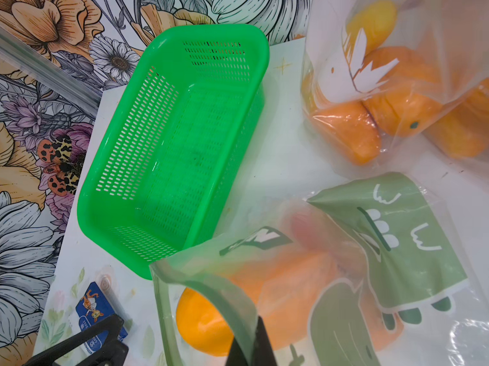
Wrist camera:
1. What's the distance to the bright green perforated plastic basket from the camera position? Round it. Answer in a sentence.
The estimated depth of the bright green perforated plastic basket from the camera is 43 centimeters.
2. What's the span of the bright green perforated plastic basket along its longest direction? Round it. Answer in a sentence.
The estimated length of the bright green perforated plastic basket is 36 centimeters.
